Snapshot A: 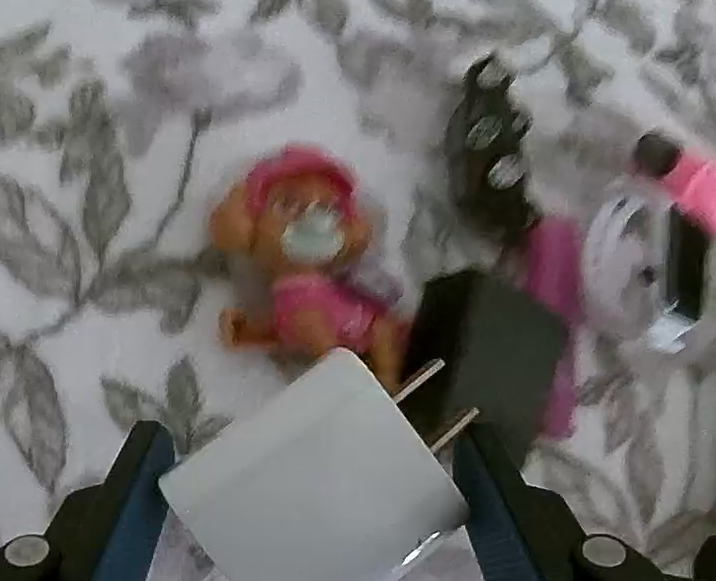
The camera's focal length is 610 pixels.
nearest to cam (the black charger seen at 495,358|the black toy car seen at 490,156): the black charger
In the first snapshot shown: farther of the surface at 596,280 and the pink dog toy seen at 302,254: the surface at 596,280
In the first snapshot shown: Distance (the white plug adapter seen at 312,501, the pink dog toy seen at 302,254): 83 mm
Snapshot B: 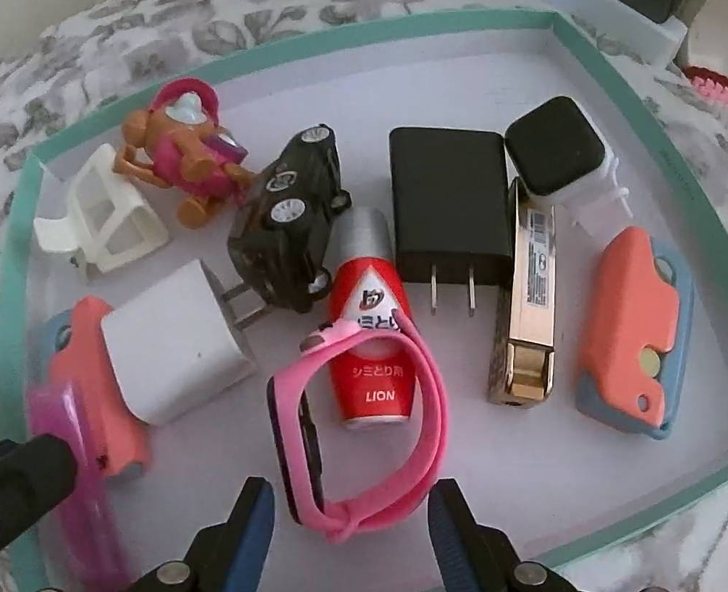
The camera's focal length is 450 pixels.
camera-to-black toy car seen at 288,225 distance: 118 mm
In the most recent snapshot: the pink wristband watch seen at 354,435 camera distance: 142 mm
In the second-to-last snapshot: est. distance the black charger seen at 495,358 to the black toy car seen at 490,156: 71 mm
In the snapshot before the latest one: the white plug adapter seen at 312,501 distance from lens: 103 mm
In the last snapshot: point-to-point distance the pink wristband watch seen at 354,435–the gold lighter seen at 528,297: 72 mm
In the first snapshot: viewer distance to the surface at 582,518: 191 mm
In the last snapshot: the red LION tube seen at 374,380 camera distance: 129 mm
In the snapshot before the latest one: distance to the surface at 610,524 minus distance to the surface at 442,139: -37 mm
